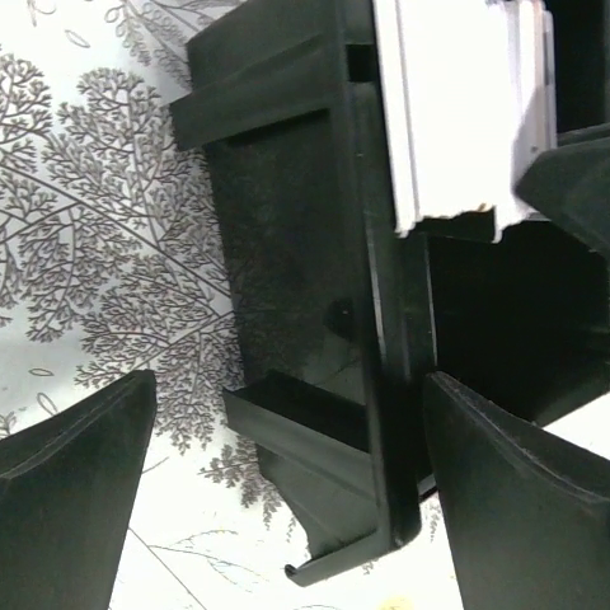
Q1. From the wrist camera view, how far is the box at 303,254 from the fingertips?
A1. Measured from the fingertips, the box at 303,254 is 3.5 centimeters away.

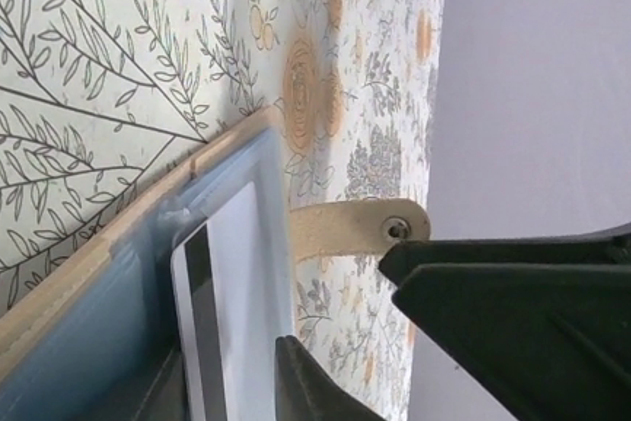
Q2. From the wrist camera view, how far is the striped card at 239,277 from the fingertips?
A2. Measured from the fingertips, the striped card at 239,277 is 2.5 centimeters away.

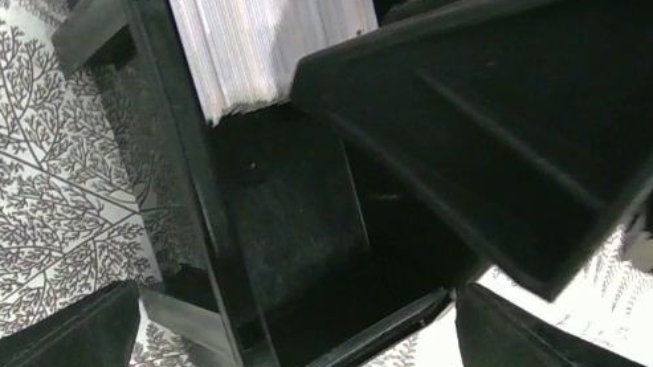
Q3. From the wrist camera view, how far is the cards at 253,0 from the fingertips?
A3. Measured from the fingertips, the cards at 253,0 is 7.5 centimeters away.

